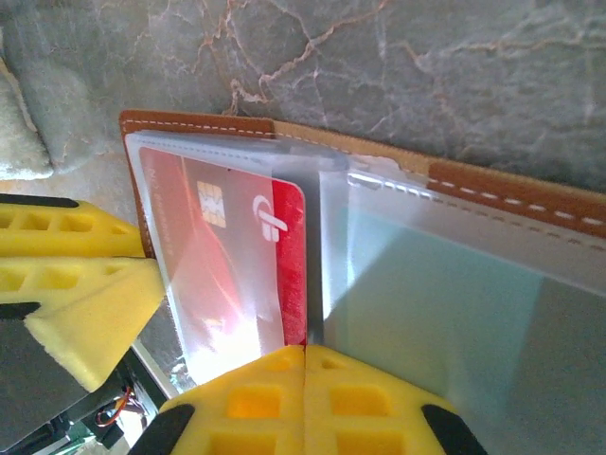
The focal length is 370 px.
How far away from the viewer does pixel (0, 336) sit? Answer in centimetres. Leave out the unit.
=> 9.1
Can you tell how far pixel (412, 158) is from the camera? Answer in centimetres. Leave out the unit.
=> 6.4
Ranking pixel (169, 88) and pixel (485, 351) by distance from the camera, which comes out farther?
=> pixel (169, 88)
